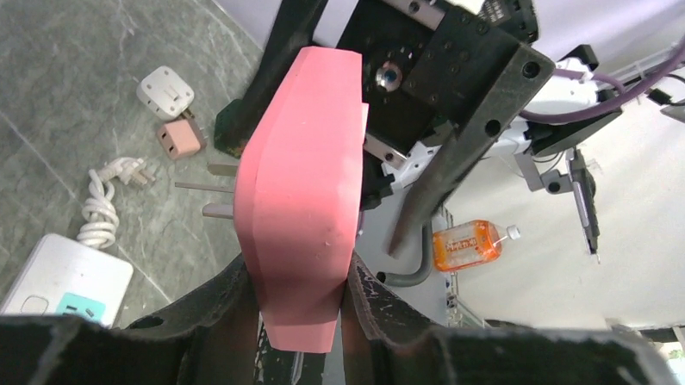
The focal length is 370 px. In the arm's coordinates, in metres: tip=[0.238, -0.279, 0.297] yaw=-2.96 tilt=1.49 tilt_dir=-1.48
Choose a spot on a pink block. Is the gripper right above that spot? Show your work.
Pink block: pixel (300, 167)
Where the gripper would land: (83, 351)
Gap right in the picture ≈ -0.042 m (measured parallel to the ground, though from here the point appears right of the landing spot)
Gap up in the picture ≈ -0.006 m (measured parallel to the ground, though from here the point appears above the landing spot)
Picture right, in the arm's axes = (cos(yaw), sin(yaw)) = (cos(-2.96), sin(-2.96)) = (-0.984, -0.181)
Picture up, in the arm's axes = (-sin(yaw), cos(yaw)) = (0.181, -0.984)
Move = gap right × picture right + gap up × picture up = -0.042 × (-0.984, -0.181) + (-0.006) × (0.181, -0.984) = (0.040, 0.014) m
New position = tip + move = (0.238, -0.279) + (0.040, 0.014) = (0.278, -0.265) m
Length of the move = √(0.040² + 0.014²) = 0.042 m
Lined up (within 0.02 m)? 0.042 ≥ 0.02, so no
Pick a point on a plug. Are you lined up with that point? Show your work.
Plug: pixel (165, 95)
Where the gripper would land: (83, 351)
Gap right in the picture ≈ -0.007 m (measured parallel to the ground, though from here the point appears right of the landing spot)
Gap up in the picture ≈ 0.303 m
Picture right, in the arm's axes = (cos(yaw), sin(yaw)) = (cos(-2.96), sin(-2.96)) = (-0.984, -0.181)
Picture up, in the arm's axes = (-sin(yaw), cos(yaw)) = (0.181, -0.984)
Move = gap right × picture right + gap up × picture up = -0.007 × (-0.984, -0.181) + 0.303 × (0.181, -0.984) = (0.062, -0.297) m
New position = tip + move = (0.238, -0.279) + (0.062, -0.297) = (0.300, -0.576) m
Length of the move = √(0.062² + (-0.297)²) = 0.303 m
Lined up (within 0.02 m)? 0.303 ≥ 0.02, so no
